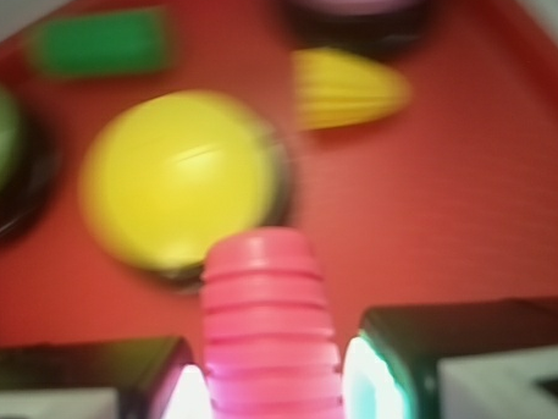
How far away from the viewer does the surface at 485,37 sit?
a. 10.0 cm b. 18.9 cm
b.
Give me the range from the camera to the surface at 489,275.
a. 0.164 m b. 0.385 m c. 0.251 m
a.
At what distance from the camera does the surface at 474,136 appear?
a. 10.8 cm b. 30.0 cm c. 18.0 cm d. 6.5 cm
c.
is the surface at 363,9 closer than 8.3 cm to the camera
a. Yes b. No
b.
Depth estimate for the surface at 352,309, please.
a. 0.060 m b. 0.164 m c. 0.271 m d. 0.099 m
b.
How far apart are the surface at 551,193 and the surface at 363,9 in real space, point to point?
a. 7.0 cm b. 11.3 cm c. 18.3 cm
b.
